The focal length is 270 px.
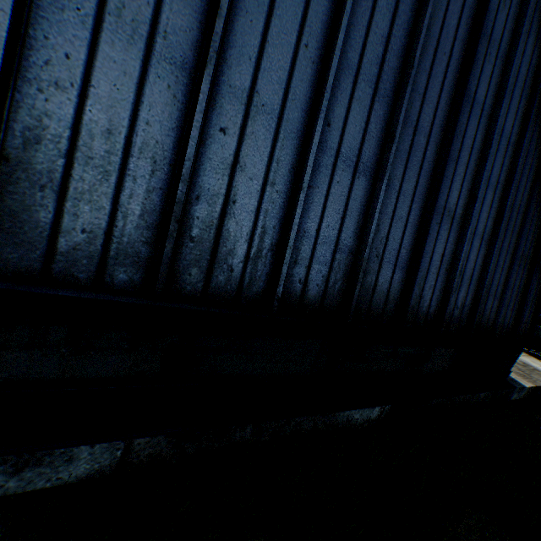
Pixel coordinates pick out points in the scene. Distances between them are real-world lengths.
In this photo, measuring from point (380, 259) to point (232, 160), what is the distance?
2969 millimetres

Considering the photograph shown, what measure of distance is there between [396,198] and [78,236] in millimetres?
4478

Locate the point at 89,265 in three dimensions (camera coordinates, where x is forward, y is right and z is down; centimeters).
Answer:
(253, -169, -4)

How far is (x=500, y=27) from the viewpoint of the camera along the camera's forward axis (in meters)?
5.31

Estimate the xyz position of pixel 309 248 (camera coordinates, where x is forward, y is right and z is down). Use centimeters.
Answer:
(380, 55, -30)

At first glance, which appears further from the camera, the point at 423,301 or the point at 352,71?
the point at 423,301

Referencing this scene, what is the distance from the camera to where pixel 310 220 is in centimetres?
373

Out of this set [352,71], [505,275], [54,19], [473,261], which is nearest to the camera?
[54,19]

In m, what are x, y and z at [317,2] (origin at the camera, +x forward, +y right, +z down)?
(3.27, 0.57, -3.23)

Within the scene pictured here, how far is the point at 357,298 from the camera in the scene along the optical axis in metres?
4.46

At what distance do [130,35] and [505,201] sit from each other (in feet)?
26.0

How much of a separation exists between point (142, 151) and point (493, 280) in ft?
27.2

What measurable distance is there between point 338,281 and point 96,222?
3198 mm

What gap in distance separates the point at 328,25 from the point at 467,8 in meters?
3.36

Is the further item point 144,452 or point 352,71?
point 352,71

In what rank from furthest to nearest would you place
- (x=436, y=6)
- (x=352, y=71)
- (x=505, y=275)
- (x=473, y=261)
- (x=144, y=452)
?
(x=505, y=275)
(x=473, y=261)
(x=436, y=6)
(x=352, y=71)
(x=144, y=452)

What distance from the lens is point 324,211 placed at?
382 cm

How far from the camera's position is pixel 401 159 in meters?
4.46

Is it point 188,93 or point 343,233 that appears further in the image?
point 343,233

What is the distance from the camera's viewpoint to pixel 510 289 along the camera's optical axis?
299 inches

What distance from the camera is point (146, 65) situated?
251 cm

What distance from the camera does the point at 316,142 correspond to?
3.44 metres

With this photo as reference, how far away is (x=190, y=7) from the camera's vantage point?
2.61 m
